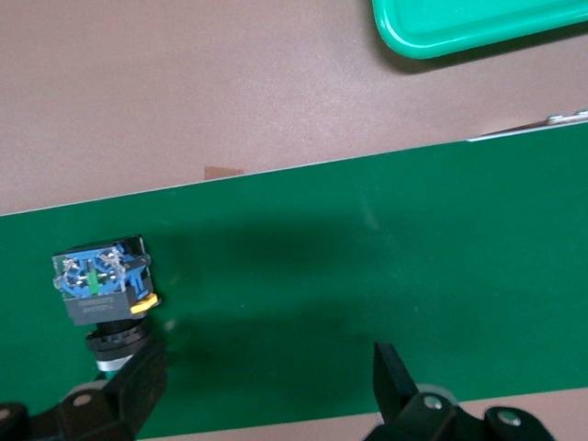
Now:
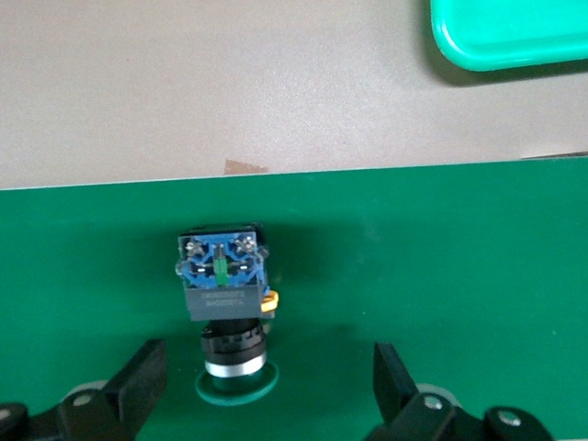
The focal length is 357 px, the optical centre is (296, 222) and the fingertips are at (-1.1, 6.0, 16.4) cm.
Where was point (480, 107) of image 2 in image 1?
[436, 91]
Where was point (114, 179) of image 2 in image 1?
[107, 194]
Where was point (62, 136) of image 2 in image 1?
[58, 160]
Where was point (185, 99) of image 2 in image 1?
[161, 115]
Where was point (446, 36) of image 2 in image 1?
[389, 29]
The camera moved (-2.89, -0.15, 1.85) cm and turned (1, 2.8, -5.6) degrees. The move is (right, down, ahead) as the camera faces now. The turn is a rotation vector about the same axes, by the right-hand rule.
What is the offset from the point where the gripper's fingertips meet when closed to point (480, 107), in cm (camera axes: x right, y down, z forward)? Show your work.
Same point in image 1: (436, 91)
Lens distortion: small
Without the rotation = (436, 91) rotated by (-1, -2.8, 5.6) degrees = (427, 113)
Disparity in x = 427 - 480 = -53 px
Pixels from centre = 427 - 296 = 131 px
Depth = (focal length * move right - pixels from centre * move ahead) / disparity = (357 * (-2.89) - 131 * 1.85) / (-53) = (-1031.73 - 242.35) / (-53) = -1274.08 / (-53) = 24.0 cm
Right of the camera ~ 12.6 cm
Down from the camera ~ -7.8 cm
From the fingertips = (right, down, depth) - fingertips = (12.6, -7.8, 24.0) - (-1.1, 6.0, 16.4) = (13.7, -13.8, 7.6) cm
Would the fingertips close on that exact spot? no
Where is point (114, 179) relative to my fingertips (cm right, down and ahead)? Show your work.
Same point in image 1: (107, 194)
Lens distortion: small
Without the rotation = (107, 194) rotated by (-1, -2.8, 5.6) degrees = (88, 180)
Disparity in x = 88 - 114 = -26 px
Pixels from centre = 88 - 296 = -208 px
Depth = (focal length * move right - pixels from centre * move ahead) / disparity = (357 * (-2.89) - (-208) * 1.85) / (-26) = (-1031.73 - (-384.8)) / (-26) = -646.93 / (-26) = 24.9 cm
Right of the camera ~ -12.9 cm
Down from the camera ~ -3.0 cm
From the fingertips = (right, down, depth) - fingertips = (-12.9, -3.0, 24.9) - (-1.1, 6.0, 16.4) = (-11.8, -9.0, 8.5) cm
Would the fingertips close on that exact spot? no
